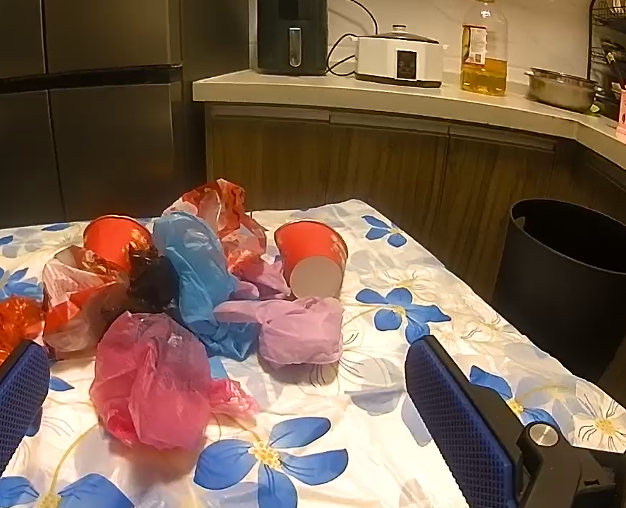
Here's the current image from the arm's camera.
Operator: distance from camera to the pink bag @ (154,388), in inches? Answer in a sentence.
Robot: Seen from the camera, the pink bag @ (154,388) lies at a depth of 8.8 in.
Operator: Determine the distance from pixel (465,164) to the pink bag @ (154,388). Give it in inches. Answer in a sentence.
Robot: The actual distance between pixel (465,164) and the pink bag @ (154,388) is close to 37.8 in.
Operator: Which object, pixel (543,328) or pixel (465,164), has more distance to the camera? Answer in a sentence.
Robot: Of pixel (543,328) and pixel (465,164), the camera is farther from pixel (465,164).
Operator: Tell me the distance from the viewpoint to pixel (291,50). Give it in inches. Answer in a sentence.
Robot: Along the camera's viewing axis, pixel (291,50) is 46.3 in out.
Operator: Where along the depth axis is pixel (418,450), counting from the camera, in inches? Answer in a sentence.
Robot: Pixel (418,450) sits 11.3 in from the camera.
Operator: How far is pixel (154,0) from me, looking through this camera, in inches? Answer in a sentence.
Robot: Seen from the camera, pixel (154,0) lies at a depth of 30.8 in.
